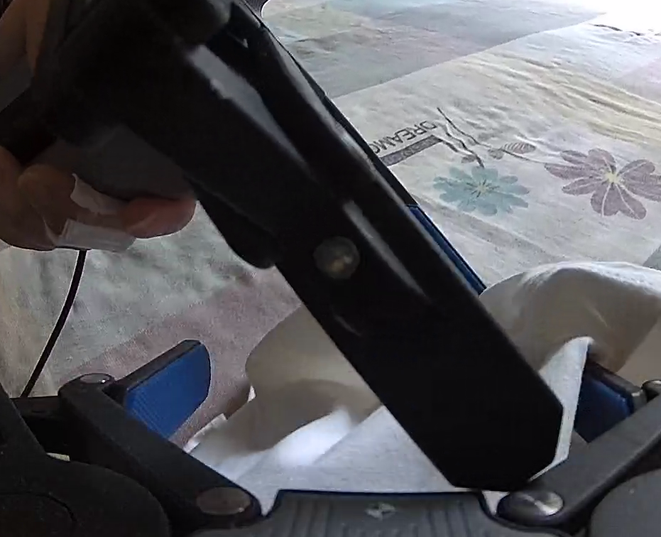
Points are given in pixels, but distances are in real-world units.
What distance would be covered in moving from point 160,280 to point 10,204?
0.612 feet

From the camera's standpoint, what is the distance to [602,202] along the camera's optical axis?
0.345m

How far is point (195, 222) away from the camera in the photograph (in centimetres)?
37.2

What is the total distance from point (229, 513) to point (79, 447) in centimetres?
3.9

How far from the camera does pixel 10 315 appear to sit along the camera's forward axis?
0.318 meters

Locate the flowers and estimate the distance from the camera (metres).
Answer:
(605,179), 0.367 metres

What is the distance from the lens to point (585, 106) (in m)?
0.473

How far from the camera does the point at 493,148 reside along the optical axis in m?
0.424

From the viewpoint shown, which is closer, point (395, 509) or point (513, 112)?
point (395, 509)

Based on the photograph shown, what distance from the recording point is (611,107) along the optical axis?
0.466 meters

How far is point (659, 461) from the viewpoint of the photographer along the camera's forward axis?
68mm

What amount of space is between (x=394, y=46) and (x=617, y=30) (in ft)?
1.222

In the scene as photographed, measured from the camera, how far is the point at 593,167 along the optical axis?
38.1 centimetres

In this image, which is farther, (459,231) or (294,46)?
(294,46)

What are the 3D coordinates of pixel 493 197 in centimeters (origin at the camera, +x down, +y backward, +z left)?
(-5.0, -36.4, -11.6)

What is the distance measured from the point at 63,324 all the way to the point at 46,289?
46 millimetres

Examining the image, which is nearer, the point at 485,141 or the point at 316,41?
the point at 485,141

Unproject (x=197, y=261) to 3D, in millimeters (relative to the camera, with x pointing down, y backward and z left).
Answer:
(-4, -340, 88)
